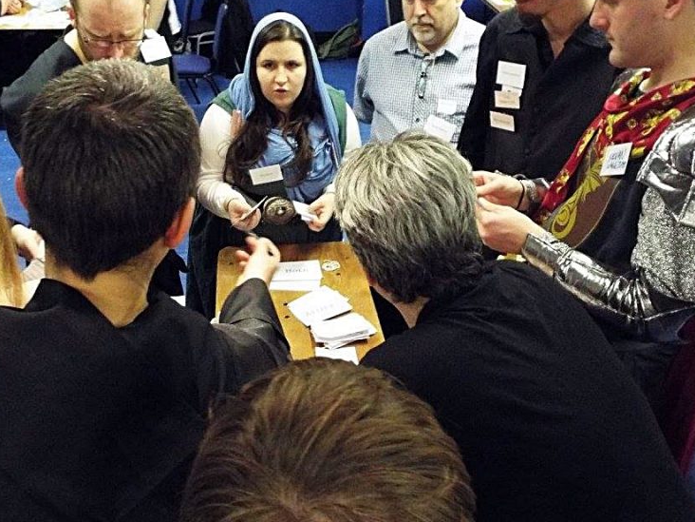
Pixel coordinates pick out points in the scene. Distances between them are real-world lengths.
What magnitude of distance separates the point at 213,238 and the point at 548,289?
1.69 meters

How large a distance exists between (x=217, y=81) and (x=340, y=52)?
157cm

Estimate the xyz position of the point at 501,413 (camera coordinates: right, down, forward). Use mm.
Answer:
(261, 258, 1375)

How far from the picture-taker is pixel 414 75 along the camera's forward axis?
10.8ft

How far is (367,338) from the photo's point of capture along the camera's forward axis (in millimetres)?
2399

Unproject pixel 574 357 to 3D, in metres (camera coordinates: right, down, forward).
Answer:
(0.40, 0.17, 1.43)

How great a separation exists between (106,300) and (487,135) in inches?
79.7

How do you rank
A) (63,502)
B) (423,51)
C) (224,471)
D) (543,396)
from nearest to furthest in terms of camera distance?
(224,471) → (63,502) → (543,396) → (423,51)

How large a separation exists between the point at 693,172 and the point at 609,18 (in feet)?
1.39

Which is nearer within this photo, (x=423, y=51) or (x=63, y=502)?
(x=63, y=502)

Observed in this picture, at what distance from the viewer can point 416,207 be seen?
5.07 ft

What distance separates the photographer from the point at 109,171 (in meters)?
1.12

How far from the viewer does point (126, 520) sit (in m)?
1.15

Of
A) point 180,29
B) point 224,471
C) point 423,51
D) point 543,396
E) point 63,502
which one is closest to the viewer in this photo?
point 224,471

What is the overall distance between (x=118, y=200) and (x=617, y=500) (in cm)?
97

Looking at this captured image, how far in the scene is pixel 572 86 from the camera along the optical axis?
2509 mm

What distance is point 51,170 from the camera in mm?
1126

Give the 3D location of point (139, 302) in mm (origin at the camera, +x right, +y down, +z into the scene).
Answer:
(-311, 62, 1181)

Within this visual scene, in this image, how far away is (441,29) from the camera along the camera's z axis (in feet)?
10.5

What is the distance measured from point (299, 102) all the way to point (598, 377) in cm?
174

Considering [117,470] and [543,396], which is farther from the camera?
[543,396]

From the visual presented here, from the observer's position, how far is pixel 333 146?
291 cm

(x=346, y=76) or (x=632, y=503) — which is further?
(x=346, y=76)
